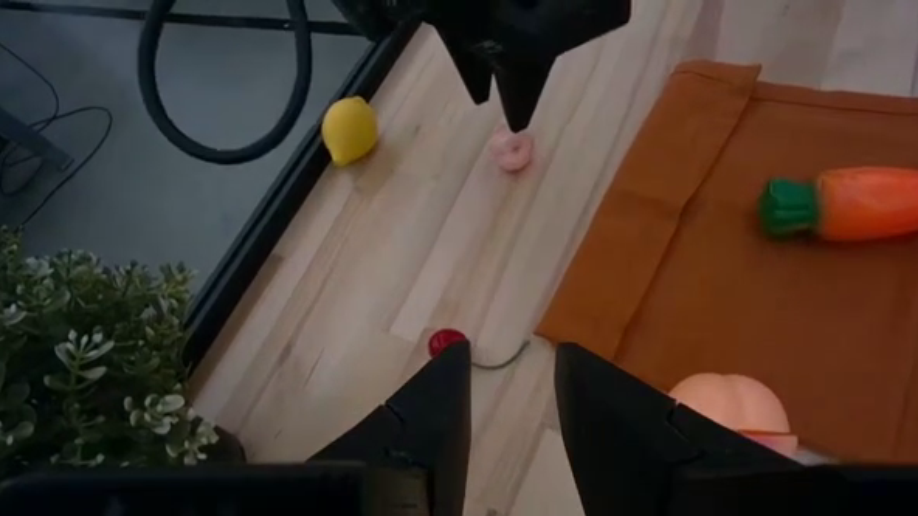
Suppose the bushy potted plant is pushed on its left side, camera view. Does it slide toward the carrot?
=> yes
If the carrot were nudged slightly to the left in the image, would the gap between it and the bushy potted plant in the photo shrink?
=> yes
